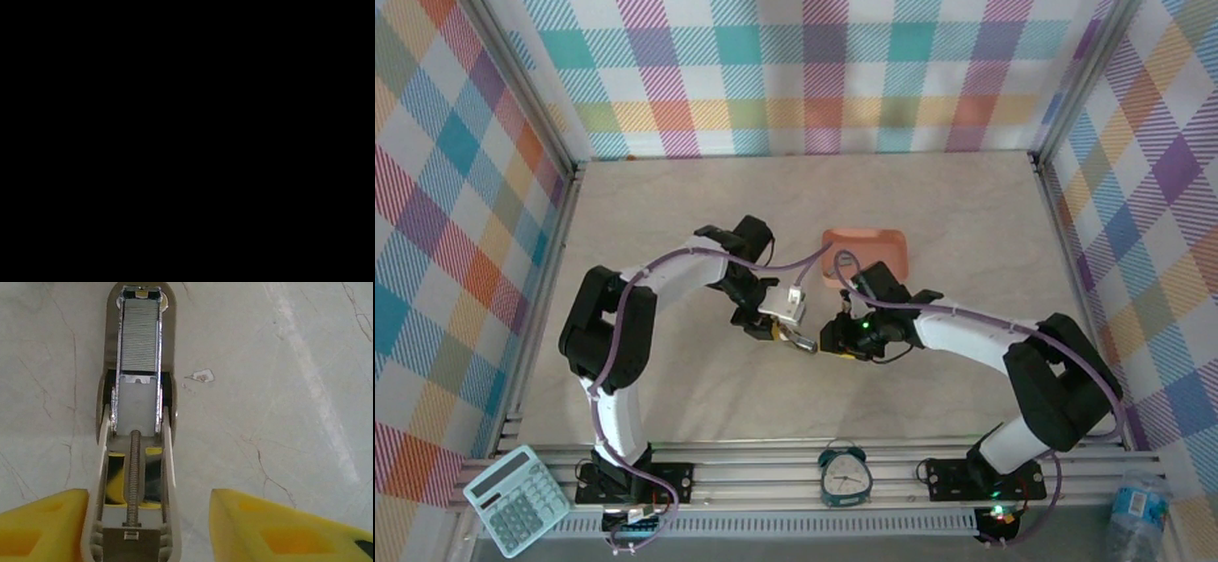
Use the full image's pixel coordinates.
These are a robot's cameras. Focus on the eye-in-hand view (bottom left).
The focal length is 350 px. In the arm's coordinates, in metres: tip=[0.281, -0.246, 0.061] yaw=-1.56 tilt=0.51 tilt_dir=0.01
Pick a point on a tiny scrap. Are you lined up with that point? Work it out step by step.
Tiny scrap: pixel (203, 377)
Where the gripper would land: (150, 508)
Offset right in the picture ≈ 0.022 m
Offset up in the picture ≈ 0.038 m
Picture right, in the arm's axes = (cos(yaw), sin(yaw)) = (cos(-1.56), sin(-1.56)) = (0.011, -1.000)
Picture up, in the arm's axes = (-sin(yaw), cos(yaw)) = (1.000, 0.011)
Move = offset right × picture right + offset up × picture up = 0.022 × (0.011, -1.000) + 0.038 × (1.000, 0.011) = (0.038, -0.022) m
New position = tip + move = (0.281, -0.246) + (0.038, -0.022) = (0.319, -0.268) m
Distance to move = √(0.038² + (-0.022)²) = 0.044 m
Lined up (within 0.02 m)? 0.044 ≥ 0.02, so no
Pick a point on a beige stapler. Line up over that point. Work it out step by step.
Beige stapler: pixel (137, 429)
Where the gripper would land: (150, 508)
Offset right in the picture ≈ -0.004 m
Offset up in the picture ≈ 0.019 m
Picture right, in the arm's axes = (cos(yaw), sin(yaw)) = (cos(-1.56), sin(-1.56)) = (0.011, -1.000)
Picture up, in the arm's axes = (-sin(yaw), cos(yaw)) = (1.000, 0.011)
Move = offset right × picture right + offset up × picture up = -0.004 × (0.011, -1.000) + 0.019 × (1.000, 0.011) = (0.019, 0.004) m
New position = tip + move = (0.281, -0.246) + (0.019, 0.004) = (0.300, -0.242) m
Distance to move = √(0.019² + 0.004²) = 0.019 m
Lined up before the move (within 0.02 m)? 0.019 < 0.02, so yes
